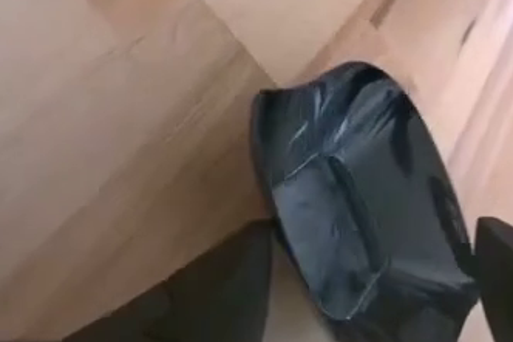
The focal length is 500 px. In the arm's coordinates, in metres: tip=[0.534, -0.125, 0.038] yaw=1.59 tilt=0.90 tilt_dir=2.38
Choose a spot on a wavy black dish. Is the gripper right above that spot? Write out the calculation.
Wavy black dish: pixel (349, 166)
Where the gripper would land: (348, 240)
Error right in the image ≈ 0.001 m
Error up in the image ≈ 0.018 m
Image right, in the arm's axes = (cos(yaw), sin(yaw)) = (cos(1.59), sin(1.59)) = (-0.019, 1.000)
Image up, in the arm's axes = (-sin(yaw), cos(yaw)) = (-1.000, -0.019)
Move = error right × image right + error up × image up = 0.001 × (-0.019, 1.000) + 0.018 × (-1.000, -0.019) = (-0.018, 0.001) m
New position = tip + move = (0.534, -0.125) + (-0.018, 0.001) = (0.516, -0.124) m
Length of the move = √((-0.018)² + 0.001²) = 0.018 m
Lined up (within 0.02 m)? 0.018 < 0.02, so yes
